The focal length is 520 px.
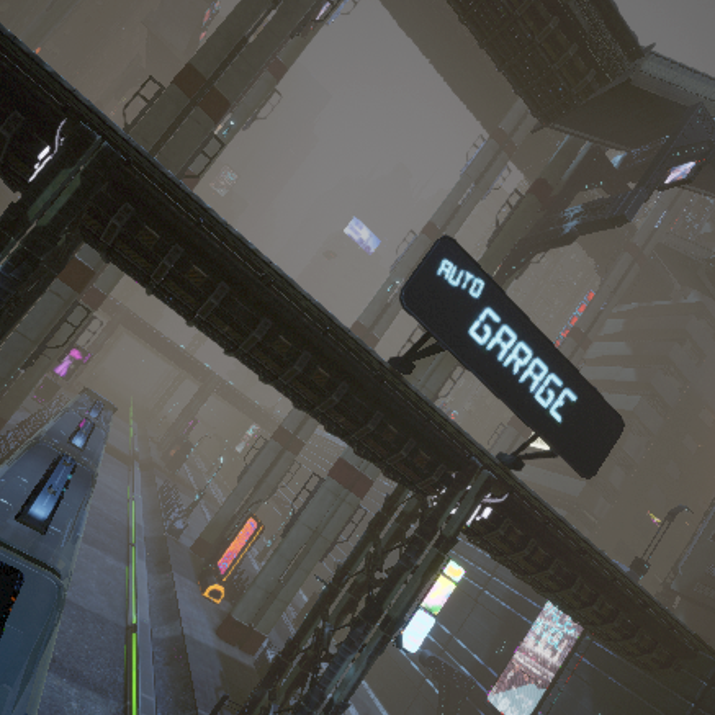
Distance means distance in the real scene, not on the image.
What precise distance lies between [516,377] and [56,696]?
16.1 metres

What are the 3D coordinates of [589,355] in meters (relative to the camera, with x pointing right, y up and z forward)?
(23.46, -0.28, 55.25)

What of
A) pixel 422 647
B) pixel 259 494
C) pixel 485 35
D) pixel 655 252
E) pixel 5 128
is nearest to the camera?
pixel 5 128

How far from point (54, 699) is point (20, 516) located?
29.9 ft

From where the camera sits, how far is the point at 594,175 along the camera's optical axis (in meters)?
29.6

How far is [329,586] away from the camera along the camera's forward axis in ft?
56.7

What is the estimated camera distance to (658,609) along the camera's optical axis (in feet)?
63.1

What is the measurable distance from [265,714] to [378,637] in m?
4.55

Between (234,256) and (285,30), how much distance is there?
1580 centimetres

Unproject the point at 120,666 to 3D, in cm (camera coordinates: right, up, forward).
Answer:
(-873, -1139, 1754)

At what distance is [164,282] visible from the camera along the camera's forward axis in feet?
41.4

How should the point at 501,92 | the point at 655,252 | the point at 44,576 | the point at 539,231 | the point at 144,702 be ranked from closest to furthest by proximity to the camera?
the point at 44,576
the point at 144,702
the point at 539,231
the point at 501,92
the point at 655,252

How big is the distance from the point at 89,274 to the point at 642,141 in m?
27.6

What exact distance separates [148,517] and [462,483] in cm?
2851

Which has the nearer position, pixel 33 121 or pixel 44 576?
pixel 44 576

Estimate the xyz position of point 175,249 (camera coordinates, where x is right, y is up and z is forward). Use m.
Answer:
(-4.27, 2.43, 12.30)

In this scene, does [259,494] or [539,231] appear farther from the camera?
[259,494]

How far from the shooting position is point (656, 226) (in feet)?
157

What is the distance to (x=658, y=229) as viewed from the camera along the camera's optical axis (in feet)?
157

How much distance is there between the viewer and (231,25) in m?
22.9

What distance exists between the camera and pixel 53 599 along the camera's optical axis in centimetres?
812

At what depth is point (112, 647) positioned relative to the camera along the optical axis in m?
18.4

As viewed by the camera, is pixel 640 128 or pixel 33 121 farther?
pixel 640 128
